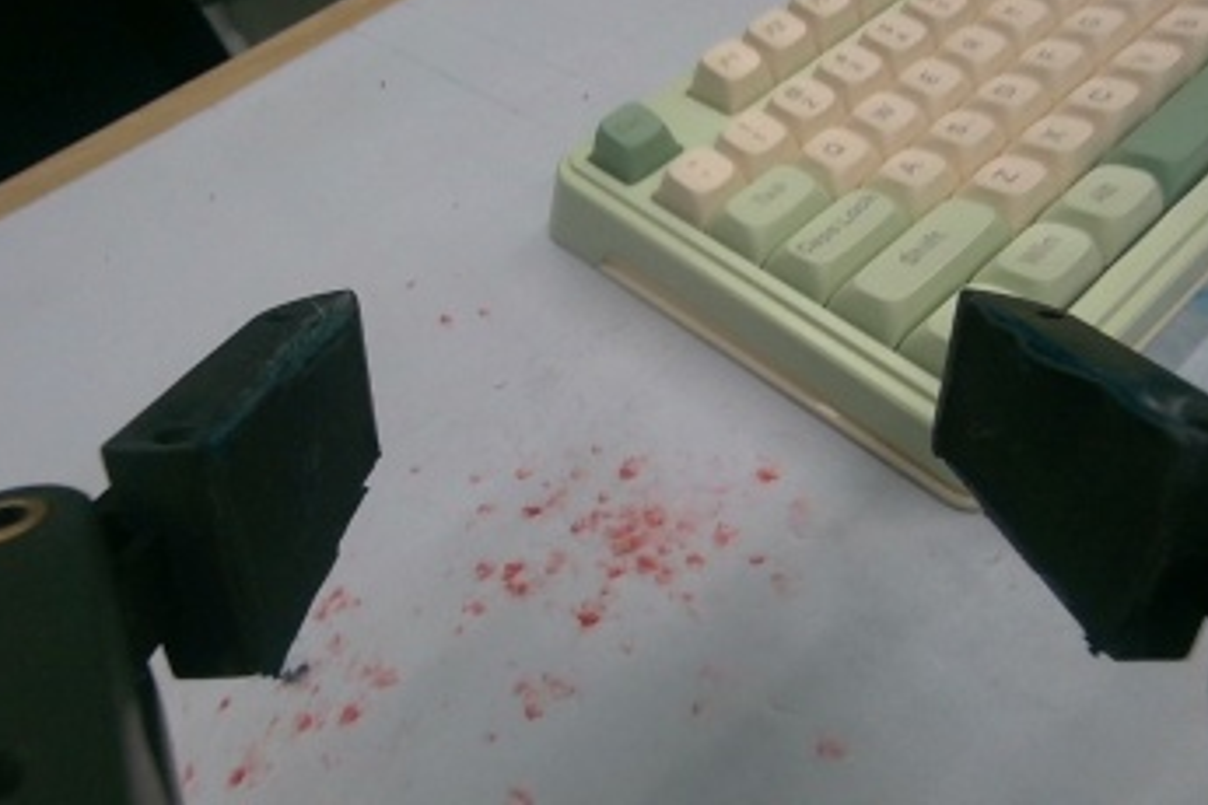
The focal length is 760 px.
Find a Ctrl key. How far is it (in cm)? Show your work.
Position in the image: (635, 148)
Endpoints: (596, 166), (660, 124)
Apparent size = √((660 − 596)² + (166 − 124)²) = 77 px
Physical size ≈ 2.0 cm
Distance from the camera = focal length × physical size ÷ apparent size = 760 × 2.0 ÷ 77 = 19.7 cm
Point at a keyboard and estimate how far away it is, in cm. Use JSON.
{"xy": [1031, 131], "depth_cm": 18.1}
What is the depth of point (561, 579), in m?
0.165
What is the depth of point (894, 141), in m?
0.191
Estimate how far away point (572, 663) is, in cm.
15.3
